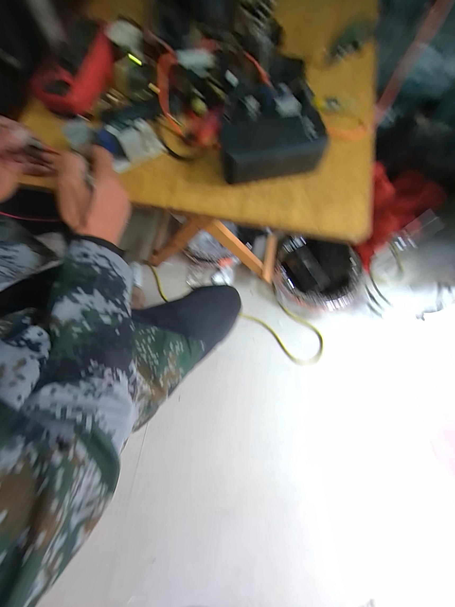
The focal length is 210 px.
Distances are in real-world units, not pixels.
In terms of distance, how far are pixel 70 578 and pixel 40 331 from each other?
958 millimetres

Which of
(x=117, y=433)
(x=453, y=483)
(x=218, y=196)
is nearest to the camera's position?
(x=117, y=433)

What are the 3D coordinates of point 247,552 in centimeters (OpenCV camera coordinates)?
(6.4, 78.3, 66.6)

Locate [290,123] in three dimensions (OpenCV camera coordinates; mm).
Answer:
(94, -267, 314)

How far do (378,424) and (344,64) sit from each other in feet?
3.666

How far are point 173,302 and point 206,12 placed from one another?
1.703 ft

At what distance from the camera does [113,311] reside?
277 millimetres

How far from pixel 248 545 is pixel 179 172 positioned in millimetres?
1049

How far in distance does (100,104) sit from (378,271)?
3.017ft

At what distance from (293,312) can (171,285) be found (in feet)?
1.703

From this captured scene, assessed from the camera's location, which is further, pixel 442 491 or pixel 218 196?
pixel 442 491

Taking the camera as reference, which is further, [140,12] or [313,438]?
[313,438]

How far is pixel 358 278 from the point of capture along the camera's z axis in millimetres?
823

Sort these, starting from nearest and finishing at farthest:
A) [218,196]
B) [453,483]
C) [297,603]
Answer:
1. [218,196]
2. [297,603]
3. [453,483]

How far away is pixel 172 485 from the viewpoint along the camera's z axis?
73.3cm

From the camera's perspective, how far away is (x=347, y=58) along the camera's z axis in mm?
418

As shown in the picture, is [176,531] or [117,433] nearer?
[117,433]

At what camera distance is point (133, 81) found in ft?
1.250

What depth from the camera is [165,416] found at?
2.574 ft

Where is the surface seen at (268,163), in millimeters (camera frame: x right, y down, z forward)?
(65, -218, 330)

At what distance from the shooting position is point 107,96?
378 millimetres

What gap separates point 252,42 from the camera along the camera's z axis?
0.411 m

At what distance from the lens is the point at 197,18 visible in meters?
0.376
